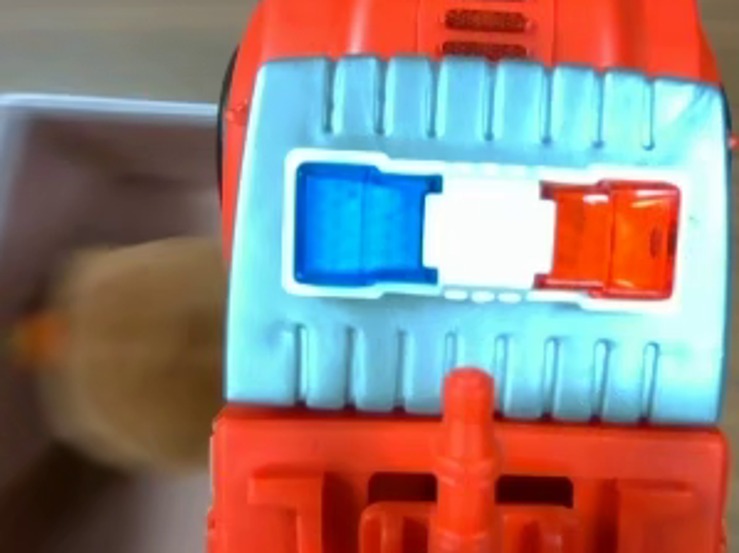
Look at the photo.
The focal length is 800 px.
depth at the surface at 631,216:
6.4 cm
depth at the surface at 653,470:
6.3 cm
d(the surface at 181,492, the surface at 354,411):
32.1 cm
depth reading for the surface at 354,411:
6.8 cm
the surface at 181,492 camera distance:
36.6 cm
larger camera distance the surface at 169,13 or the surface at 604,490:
the surface at 169,13
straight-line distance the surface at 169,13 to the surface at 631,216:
40.2 cm
